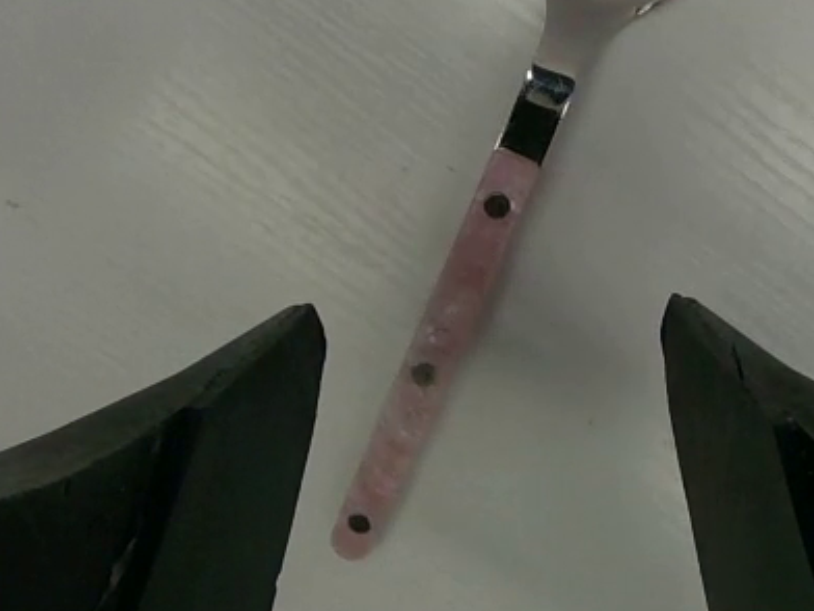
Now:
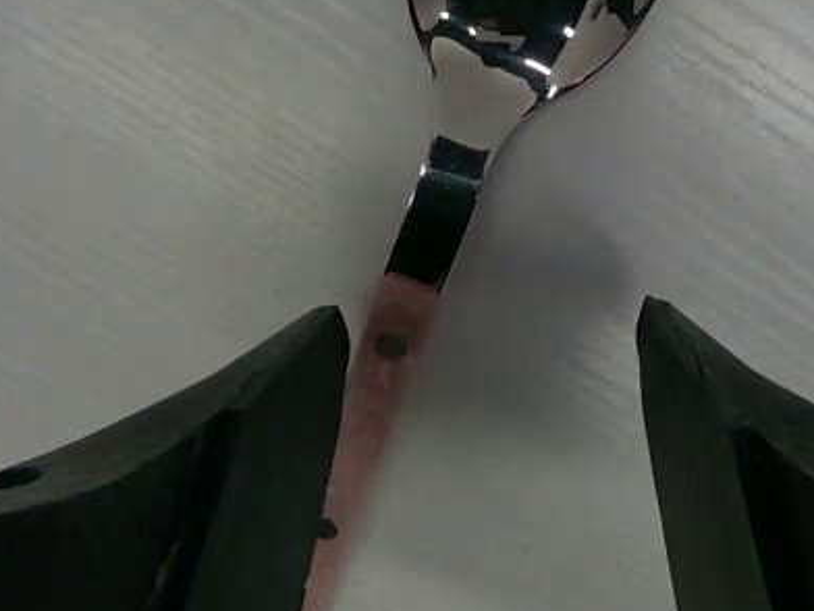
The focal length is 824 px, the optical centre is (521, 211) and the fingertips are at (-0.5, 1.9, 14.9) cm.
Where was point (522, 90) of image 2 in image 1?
[620, 0]
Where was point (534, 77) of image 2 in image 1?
out of view
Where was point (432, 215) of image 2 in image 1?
[535, 107]
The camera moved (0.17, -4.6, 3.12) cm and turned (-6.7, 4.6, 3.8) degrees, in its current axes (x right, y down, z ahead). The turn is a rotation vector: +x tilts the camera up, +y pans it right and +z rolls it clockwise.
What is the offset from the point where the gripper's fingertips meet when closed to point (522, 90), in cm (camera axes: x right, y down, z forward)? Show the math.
Same point in image 1: (620, 0)
Lens distortion: small
Corrected for the turn = (620, 0) rotated by (6.7, -4.6, -3.8) degrees = (538, -109)
Parallax in y = -109 - 90 = -199 px
Pixels from centre = -109 - 211 = -320 px
Depth = (focal length · move down - pixels from centre · move ahead) / parallax = (824 · (-4.6) - (-320) · 3.12) / (-199) = (-3790.4 - (-998.4)) / (-199) = -2792 / (-199) = 14.0 cm
Right of the camera = (x - centre x) · depth / focal length = (522 - 521) · 14.0 / 824 = 0.0 cm
Down from the camera = (y - centre y) · depth / focal length = (90 - 211) · 14.0 / 824 = -2.1 cm
Offset = (right, down, depth) - fingertips = (0.0, -2.1, 14.0) - (-0.5, 1.9, 14.9) = (0.5, -4.0, -0.9) cm
Would closing now pinch that exact spot? no
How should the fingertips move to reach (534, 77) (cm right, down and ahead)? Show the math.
Same point in image 1: out of view, so can't triangulate
Estimated depth ≈ 13.1 cm
Right of the camera = (x - centre x) · depth / focal length = (534 - 521) · 13.1 / 824 = 0.2 cm
Down from the camera = (y - centre y) · depth / focal length = (77 - 211) · 13.1 / 824 = -2.1 cm
Offset = (right, down, depth) - fingertips = (0.2, -2.1, 13.1) - (-0.5, 1.9, 14.9) = (0.7, -4.0, -1.8) cm
Would closing now pinch that exact spot? no
